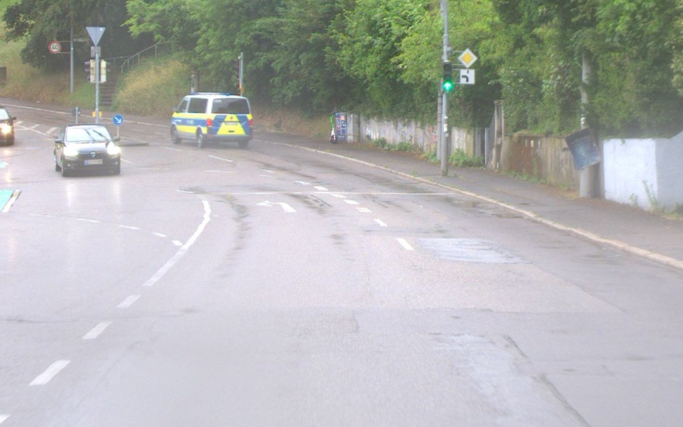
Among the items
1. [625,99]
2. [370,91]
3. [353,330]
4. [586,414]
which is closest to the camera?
[586,414]

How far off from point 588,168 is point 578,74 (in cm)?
229

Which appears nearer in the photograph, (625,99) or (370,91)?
(625,99)

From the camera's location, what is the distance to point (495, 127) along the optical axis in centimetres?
5837

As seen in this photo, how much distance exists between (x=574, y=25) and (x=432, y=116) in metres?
23.3

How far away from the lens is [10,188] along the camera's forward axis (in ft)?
171

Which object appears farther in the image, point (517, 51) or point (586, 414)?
point (517, 51)

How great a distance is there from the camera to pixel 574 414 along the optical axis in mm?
11368

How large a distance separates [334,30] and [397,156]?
9122 mm

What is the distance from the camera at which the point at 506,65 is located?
2268 inches

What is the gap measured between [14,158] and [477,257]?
40460 mm

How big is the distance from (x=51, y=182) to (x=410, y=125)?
18.2 meters

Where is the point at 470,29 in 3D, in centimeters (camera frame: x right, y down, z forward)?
(384, -544, 5741)

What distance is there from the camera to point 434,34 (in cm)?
6153

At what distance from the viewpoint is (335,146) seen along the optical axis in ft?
225

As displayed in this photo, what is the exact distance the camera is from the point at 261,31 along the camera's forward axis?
7971 centimetres

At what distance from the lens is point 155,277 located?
2269 cm

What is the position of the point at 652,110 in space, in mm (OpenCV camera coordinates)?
(6399, -2096, 39783)

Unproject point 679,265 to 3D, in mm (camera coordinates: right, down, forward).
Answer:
(4377, 668, 25044)

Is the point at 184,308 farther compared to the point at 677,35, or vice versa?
the point at 677,35

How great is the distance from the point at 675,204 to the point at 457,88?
16.7 m

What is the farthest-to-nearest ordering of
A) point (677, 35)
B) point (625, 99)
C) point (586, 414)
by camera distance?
point (625, 99)
point (677, 35)
point (586, 414)

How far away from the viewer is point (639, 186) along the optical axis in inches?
1628
